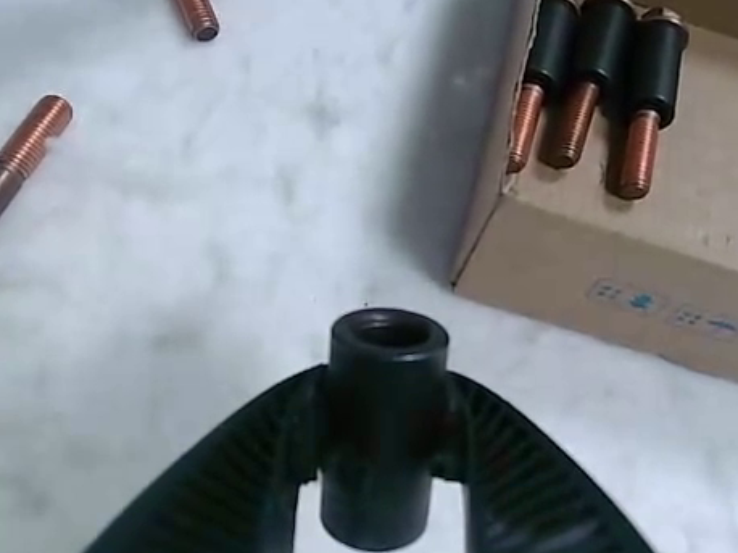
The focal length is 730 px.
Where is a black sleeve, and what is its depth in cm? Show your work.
Pixel: (385, 474)
Opposite edges: (385, 551), (395, 309)
Size in pixels = sqrt((395 - 385)^2 + (551 - 309)^2) = 242 px
Physical size: about 4.3 cm
Depth = focal length * physical size / size in pixels = 730 * 4.3 / 242 = 13.0 cm
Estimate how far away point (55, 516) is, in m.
0.167
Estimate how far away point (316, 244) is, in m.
0.211
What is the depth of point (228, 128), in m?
0.224
